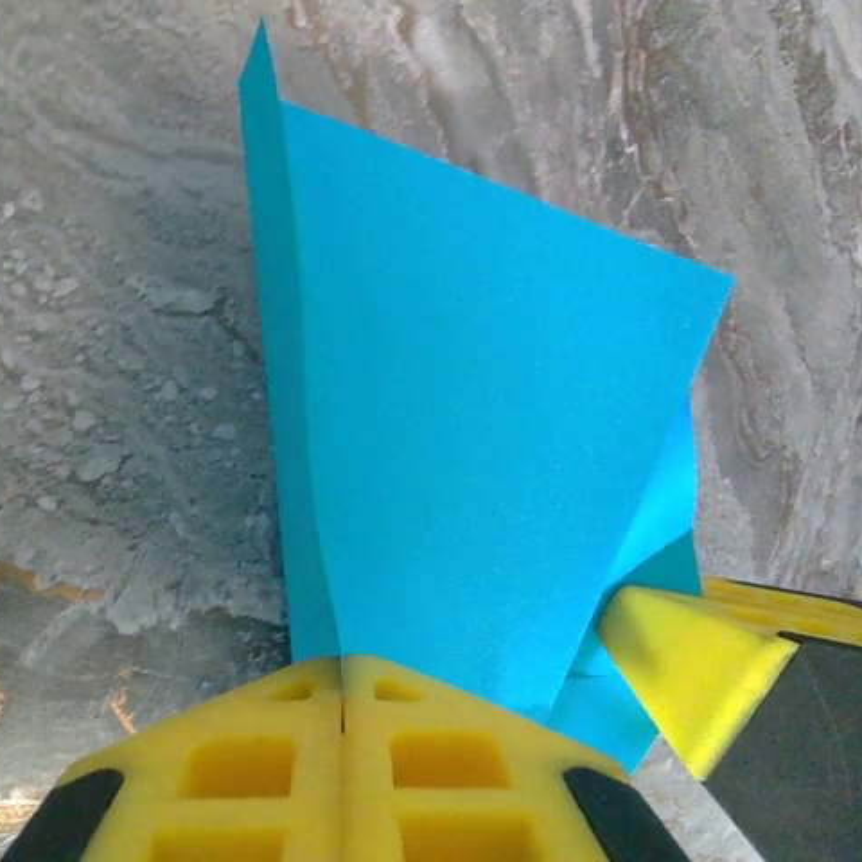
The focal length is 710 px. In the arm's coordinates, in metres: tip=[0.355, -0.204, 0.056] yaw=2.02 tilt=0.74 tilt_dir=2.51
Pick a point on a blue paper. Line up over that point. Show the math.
Blue paper: pixel (482, 354)
Where the gripper would land: (199, 610)
Error right in the image ≈ 0.038 m
Error up in the image ≈ 0.044 m
Image right, in the arm's axes = (cos(yaw), sin(yaw)) = (cos(2.02), sin(2.02)) = (-0.434, 0.901)
Image up, in the arm's axes = (-sin(yaw), cos(yaw)) = (-0.901, -0.434)
Move = error right × image right + error up × image up = 0.038 × (-0.434, 0.901) + 0.044 × (-0.901, -0.434) = (-0.056, 0.015) m
Goal = tip + move = (0.355, -0.204) + (-0.056, 0.015) = (0.299, -0.189) m
Length of the move = √((-0.056)² + 0.015²) = 0.058 m
Lined up before the move (within 0.02 m)? 0.058 ≥ 0.02, so no
